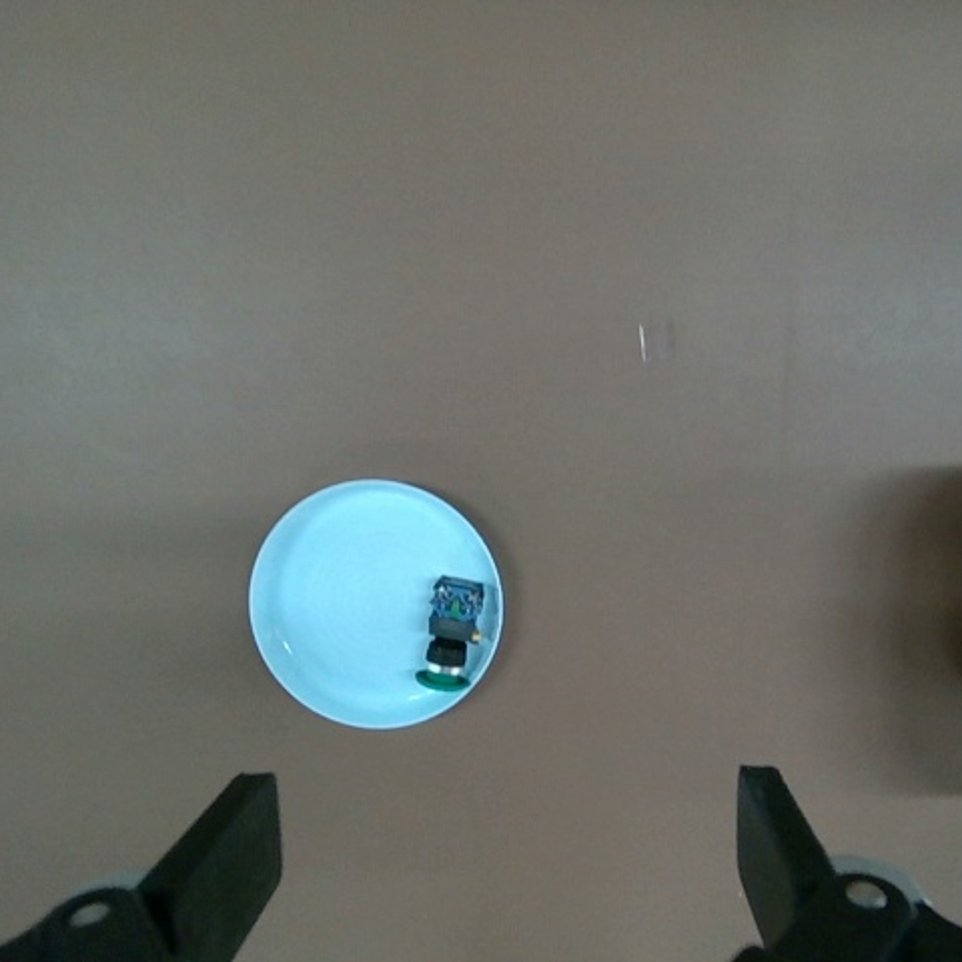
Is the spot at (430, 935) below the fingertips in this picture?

yes

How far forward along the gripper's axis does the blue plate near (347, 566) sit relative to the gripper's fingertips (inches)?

16.2 inches

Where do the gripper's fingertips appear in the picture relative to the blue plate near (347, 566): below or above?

below

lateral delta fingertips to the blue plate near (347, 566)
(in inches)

5.9 inches to the left

